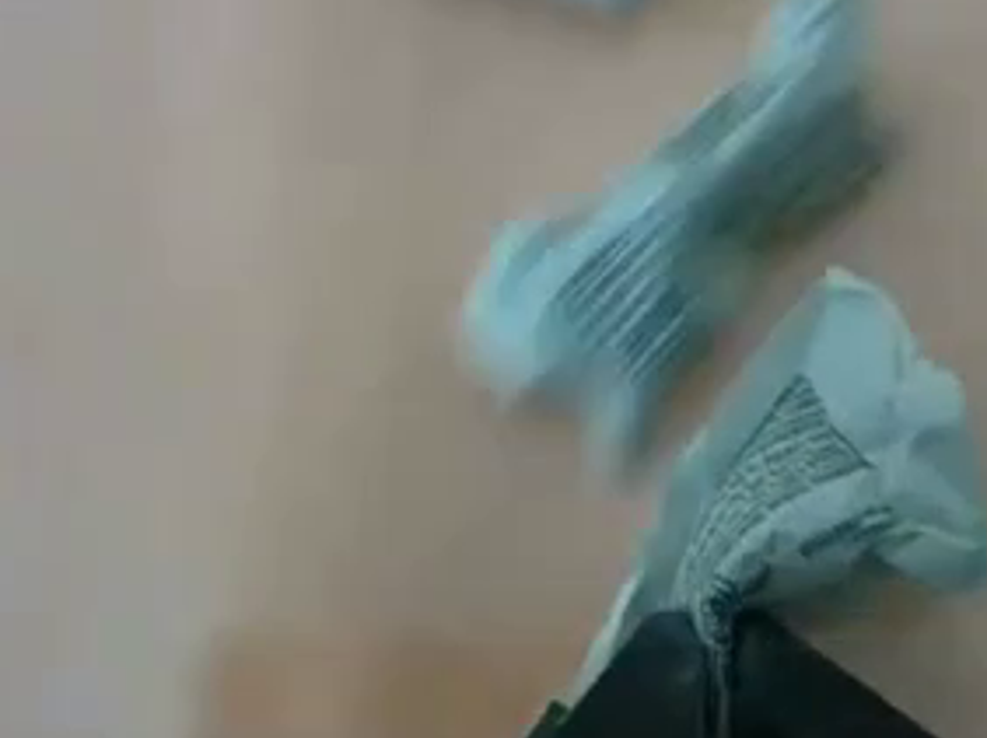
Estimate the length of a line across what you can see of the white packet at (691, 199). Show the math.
True size ≈ 5.2 cm
Edges: (517, 401), (863, 2)
Size in the image = √((863 − 517)² + (401 − 2)²) = 528 px
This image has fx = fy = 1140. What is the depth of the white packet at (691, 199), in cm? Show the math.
Depth = focal length × true size ÷ size in the image = 1140 × 5.2 ÷ 528 = 11.2 cm
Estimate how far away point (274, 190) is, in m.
0.125
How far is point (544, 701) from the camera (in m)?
0.111
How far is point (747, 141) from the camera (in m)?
0.107
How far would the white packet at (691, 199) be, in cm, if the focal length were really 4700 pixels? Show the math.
Depth = focal length × true size ÷ size in the image = 4700 × 5.2 ÷ 528 = 46.3 cm
